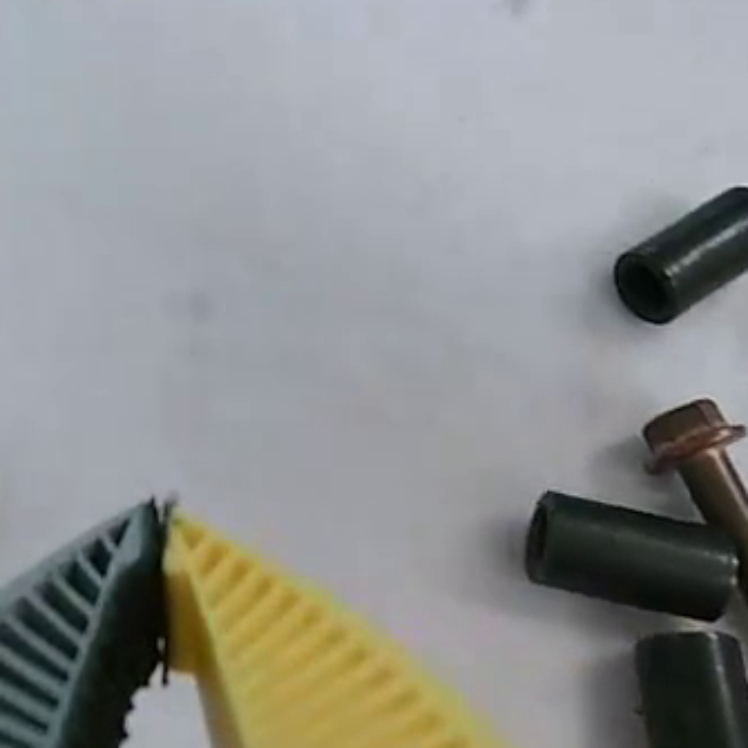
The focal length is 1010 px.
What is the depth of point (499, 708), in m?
0.193
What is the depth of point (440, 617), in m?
0.201
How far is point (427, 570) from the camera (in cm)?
20.5
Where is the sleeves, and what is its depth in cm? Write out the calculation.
Position in the image: (630, 552)
Edges: (622, 603), (642, 511)
Size in the image = √((642 − 622)² + (603 − 511)²) = 94 px
Physical size ≈ 1.8 cm
Depth = focal length × physical size / size in the image = 1010 × 1.8 / 94 = 19.3 cm
